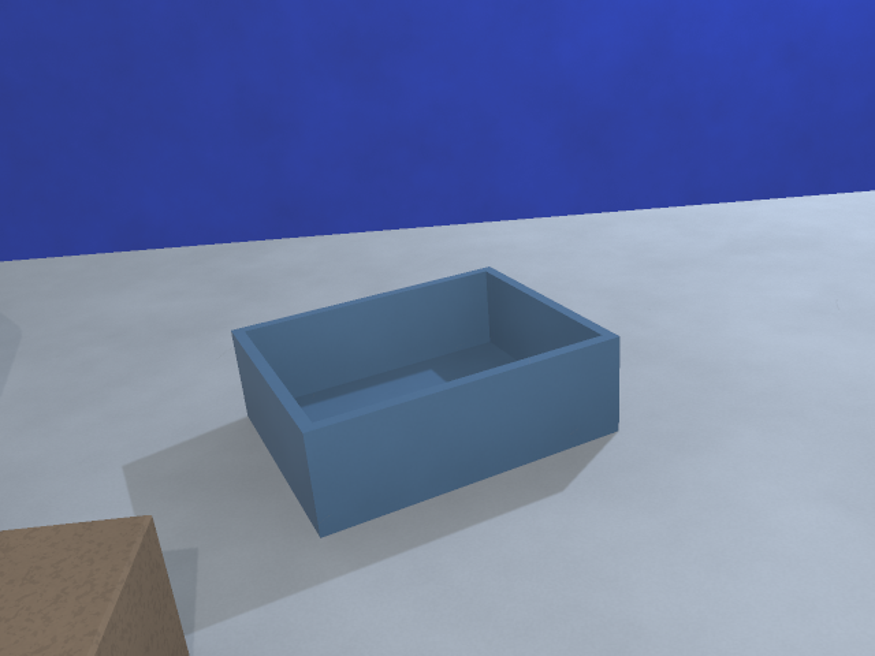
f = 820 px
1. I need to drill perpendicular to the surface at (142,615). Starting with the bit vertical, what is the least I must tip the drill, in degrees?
90
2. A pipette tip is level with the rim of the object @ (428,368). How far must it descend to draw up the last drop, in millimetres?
29
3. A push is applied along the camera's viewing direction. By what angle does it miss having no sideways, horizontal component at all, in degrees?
66
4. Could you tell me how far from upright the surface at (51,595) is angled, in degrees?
90
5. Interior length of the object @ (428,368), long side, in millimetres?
91
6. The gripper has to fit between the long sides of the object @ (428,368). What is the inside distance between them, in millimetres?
71
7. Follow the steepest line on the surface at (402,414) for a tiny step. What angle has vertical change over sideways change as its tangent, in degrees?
90
